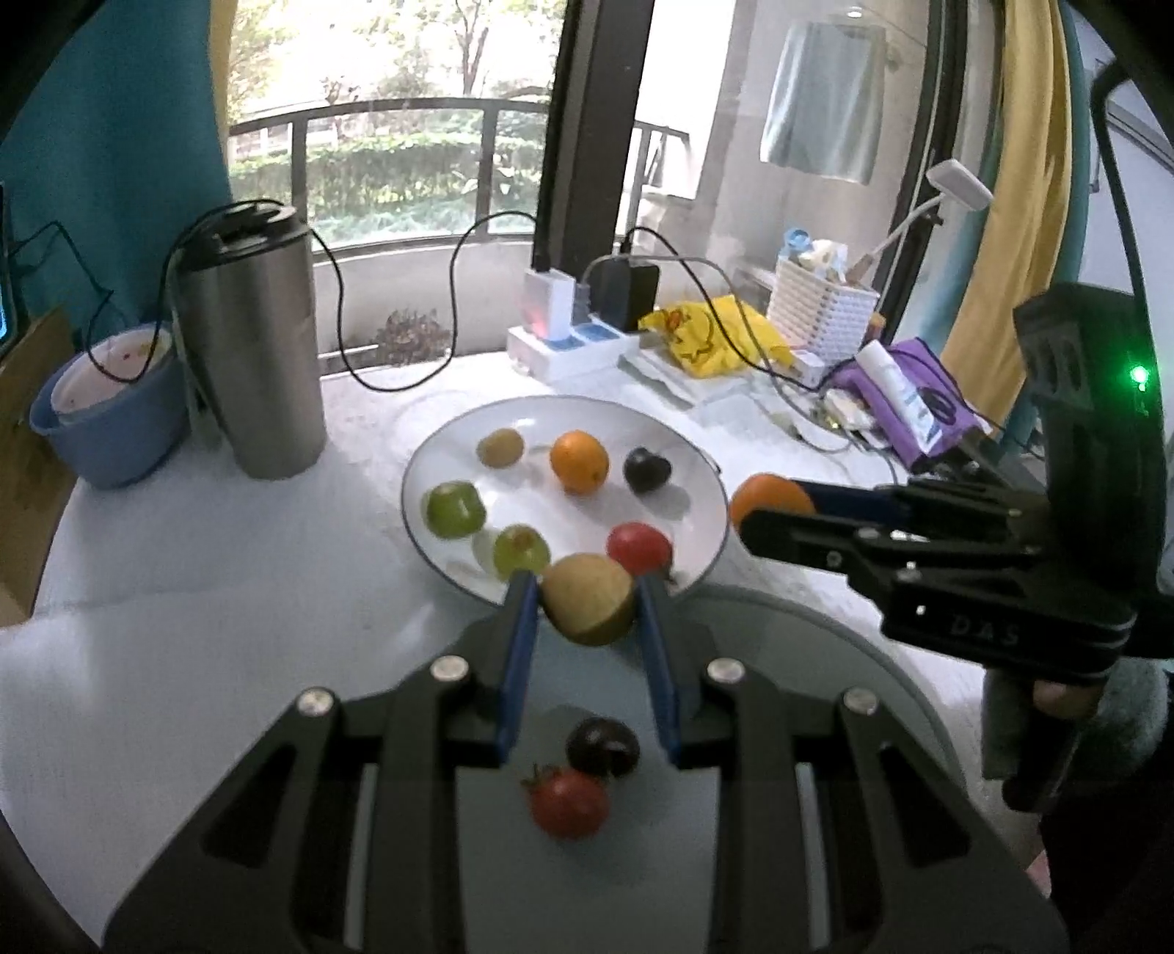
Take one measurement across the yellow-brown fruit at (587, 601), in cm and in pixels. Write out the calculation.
Actual size ≈ 2.6 cm
Edges: (587, 553), (587, 646)
Apparent size = 646 - 553 = 93 px
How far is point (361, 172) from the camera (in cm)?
35.6
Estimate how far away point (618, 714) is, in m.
0.17
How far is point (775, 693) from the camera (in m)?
0.07
